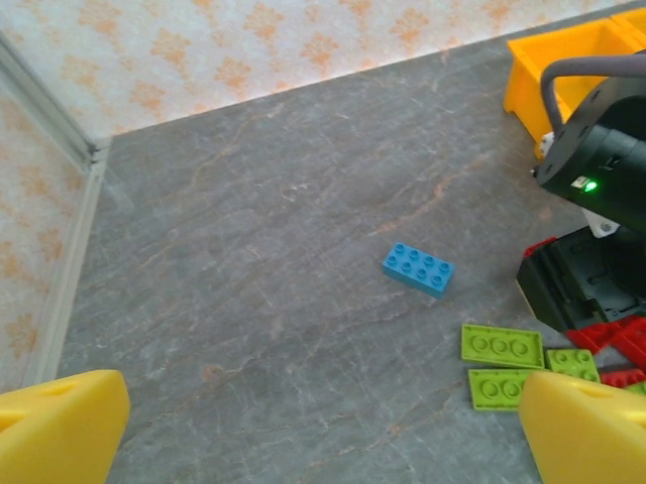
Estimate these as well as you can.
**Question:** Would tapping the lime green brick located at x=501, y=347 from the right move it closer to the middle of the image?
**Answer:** yes

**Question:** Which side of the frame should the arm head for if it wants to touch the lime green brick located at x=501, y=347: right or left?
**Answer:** right

